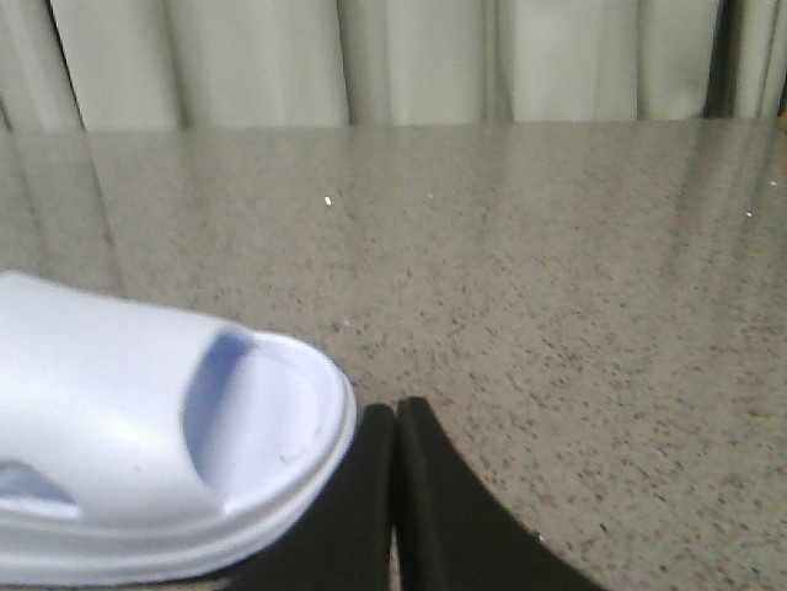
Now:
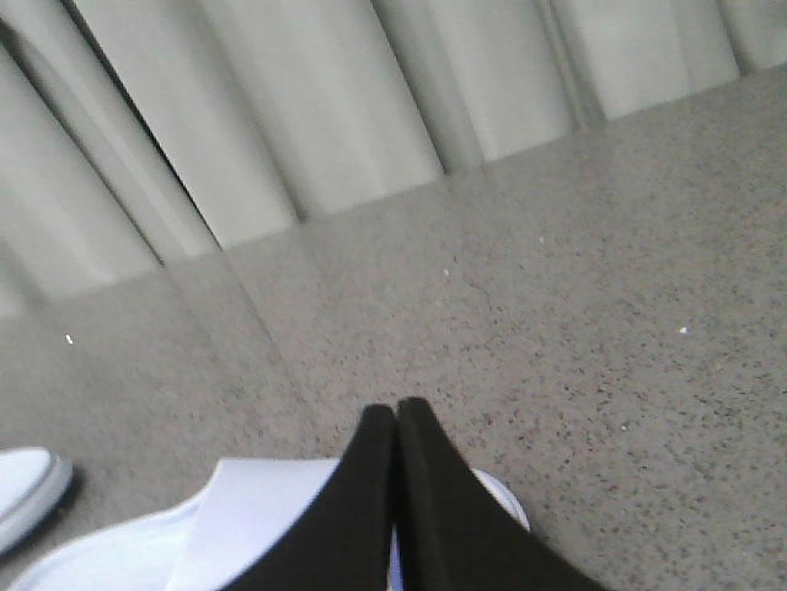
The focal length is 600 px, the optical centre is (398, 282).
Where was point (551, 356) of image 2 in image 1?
[414, 287]
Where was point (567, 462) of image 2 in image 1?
[407, 374]
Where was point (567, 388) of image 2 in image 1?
[422, 314]
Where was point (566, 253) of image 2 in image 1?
[450, 210]
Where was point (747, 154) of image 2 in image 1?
[629, 173]
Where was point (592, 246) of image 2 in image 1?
[476, 210]
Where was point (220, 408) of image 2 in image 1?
[30, 267]
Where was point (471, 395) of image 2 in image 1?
[324, 304]
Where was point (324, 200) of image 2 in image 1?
[215, 113]
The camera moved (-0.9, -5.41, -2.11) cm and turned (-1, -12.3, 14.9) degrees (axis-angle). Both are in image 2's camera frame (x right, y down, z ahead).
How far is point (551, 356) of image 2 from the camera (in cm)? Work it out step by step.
Same point in image 1: (414, 287)
Lens distortion: small
Without the rotation = (414, 287) rotated by (1, 12.3, -14.9) degrees = (544, 255)
Parallax in y = 255 - 356 = -101 px
Pixels from centre = 255 - 282 = -27 px
Depth = (focal length * move down - pixels from centre * move ahead) / parallax = (600 * (-5.41) - (-27) * (-2.11)) / (-101) = (-3246 - 56.97) / (-101) = -3302.97 / (-101) = 32.7 cm
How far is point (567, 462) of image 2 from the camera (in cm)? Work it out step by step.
Same point in image 1: (407, 374)
Lens distortion: small
Without the rotation = (407, 374) rotated by (1, 12.3, -14.9) degrees = (560, 343)
Parallax in y = 343 - 462 = -119 px
Pixels from centre = 343 - 282 = 61 px
Depth = (focal length * move down - pixels from centre * move ahead) / parallax = (600 * (-5.41) - 61 * (-2.11)) / (-119) = (-3246 - (-128.71)) / (-119) = -3117.29 / (-119) = 26.2 cm
